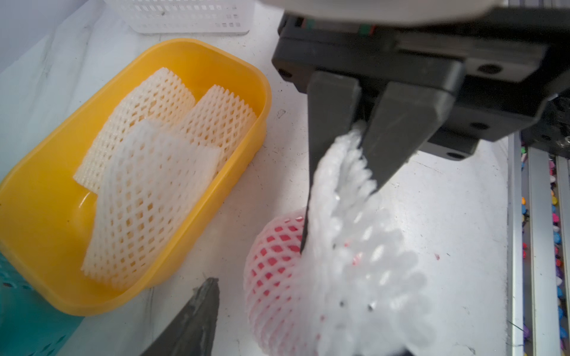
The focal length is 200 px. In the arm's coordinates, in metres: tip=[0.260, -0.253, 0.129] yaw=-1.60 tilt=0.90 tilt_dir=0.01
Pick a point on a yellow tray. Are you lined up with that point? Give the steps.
Yellow tray: at (46, 205)
Spot straight below the gripper: (281, 287)
Error right in the image ≈ -0.230 m
Error up in the image ≈ 0.063 m
Image right, in the arm's axes = (cos(yaw), sin(yaw)) = (cos(-1.60), sin(-1.60)) = (-0.029, -1.000)
Image up, in the arm's axes = (-sin(yaw), cos(yaw)) = (1.000, -0.029)
Move = error right × image right + error up × image up = -0.230 × (-0.029, -1.000) + 0.063 × (1.000, -0.029) = (0.070, 0.228) m
Target = tip + move = (0.260, -0.253) + (0.070, 0.228) = (0.330, -0.025) m
Distance to move = √(0.070² + 0.228²) = 0.239 m
Lined up (within 0.02 m)? 0.239 ≥ 0.02, so no
